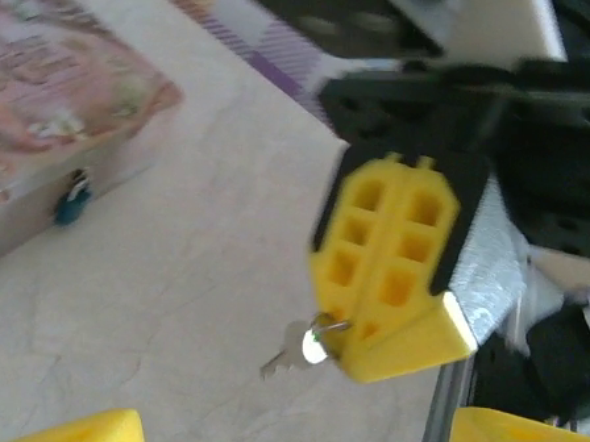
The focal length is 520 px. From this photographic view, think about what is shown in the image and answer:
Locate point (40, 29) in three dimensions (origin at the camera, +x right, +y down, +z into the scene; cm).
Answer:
(-20.2, -15.2, 41.1)

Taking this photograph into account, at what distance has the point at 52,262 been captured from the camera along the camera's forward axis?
384mm

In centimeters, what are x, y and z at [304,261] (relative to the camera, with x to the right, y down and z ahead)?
(1.0, 4.1, 52.4)

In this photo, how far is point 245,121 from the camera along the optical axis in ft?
2.048

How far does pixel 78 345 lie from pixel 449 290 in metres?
0.301

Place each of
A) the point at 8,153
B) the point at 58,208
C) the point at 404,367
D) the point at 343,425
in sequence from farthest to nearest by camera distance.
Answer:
the point at 343,425 → the point at 58,208 → the point at 8,153 → the point at 404,367

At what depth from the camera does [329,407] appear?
1.402 ft

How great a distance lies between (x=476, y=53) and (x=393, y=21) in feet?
0.148

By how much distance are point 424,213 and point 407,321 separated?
0.032 m

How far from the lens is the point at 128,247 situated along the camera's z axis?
427 mm

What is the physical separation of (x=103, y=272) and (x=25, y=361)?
9.0 cm

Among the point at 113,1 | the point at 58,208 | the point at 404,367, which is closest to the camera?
the point at 404,367

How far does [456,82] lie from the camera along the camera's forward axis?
16.0 cm

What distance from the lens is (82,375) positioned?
13.52 inches

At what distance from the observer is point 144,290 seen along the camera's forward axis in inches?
16.13

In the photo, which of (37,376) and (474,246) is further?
(37,376)

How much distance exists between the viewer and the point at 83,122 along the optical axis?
371 millimetres

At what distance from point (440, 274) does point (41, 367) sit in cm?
29.7

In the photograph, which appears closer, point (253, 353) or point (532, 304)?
point (253, 353)

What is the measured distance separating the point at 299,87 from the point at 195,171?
12.45 inches

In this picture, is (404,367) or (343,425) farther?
(343,425)

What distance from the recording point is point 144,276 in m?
0.417

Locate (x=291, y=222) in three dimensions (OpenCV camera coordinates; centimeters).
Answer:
(-0.4, 0.2, 55.0)
